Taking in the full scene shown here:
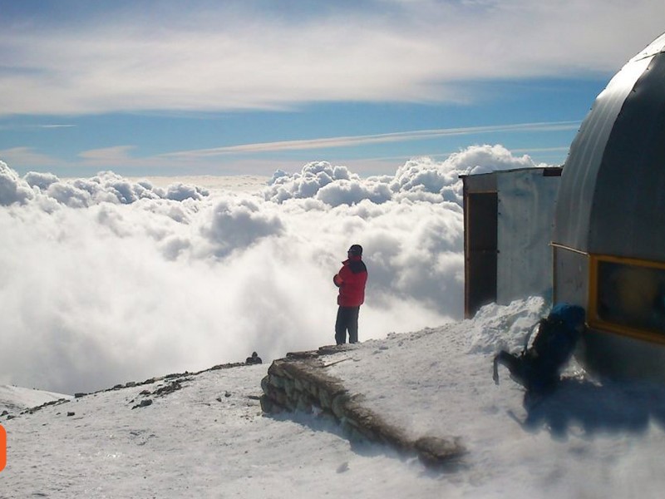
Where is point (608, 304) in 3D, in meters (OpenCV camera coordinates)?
(3.14, 0.63, 6.79)

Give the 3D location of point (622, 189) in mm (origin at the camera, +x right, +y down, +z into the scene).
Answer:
(3118, -649, 6420)

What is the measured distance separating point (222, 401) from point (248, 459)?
3055 mm

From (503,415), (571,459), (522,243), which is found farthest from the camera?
(522,243)

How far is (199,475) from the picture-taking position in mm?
7361

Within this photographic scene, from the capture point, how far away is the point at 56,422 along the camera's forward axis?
1071 cm

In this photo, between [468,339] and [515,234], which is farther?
[515,234]

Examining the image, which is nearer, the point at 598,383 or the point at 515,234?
the point at 598,383

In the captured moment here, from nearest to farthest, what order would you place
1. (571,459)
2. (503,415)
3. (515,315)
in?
1. (571,459)
2. (503,415)
3. (515,315)

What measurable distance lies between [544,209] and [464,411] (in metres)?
4.13

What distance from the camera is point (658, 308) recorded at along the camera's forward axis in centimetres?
635

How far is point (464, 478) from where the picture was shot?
5.47m

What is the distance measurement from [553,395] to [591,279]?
4.72ft

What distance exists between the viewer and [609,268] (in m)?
6.70

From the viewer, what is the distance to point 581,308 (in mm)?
6666

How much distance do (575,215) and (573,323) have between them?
1.40m

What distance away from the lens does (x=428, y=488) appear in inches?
216

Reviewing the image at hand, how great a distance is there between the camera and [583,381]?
6.66m

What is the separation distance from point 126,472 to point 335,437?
280 centimetres

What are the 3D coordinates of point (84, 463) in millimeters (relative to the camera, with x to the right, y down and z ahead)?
(-3423, 2952, 8061)

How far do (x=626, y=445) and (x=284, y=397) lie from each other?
17.0ft

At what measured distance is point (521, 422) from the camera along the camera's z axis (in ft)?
19.8
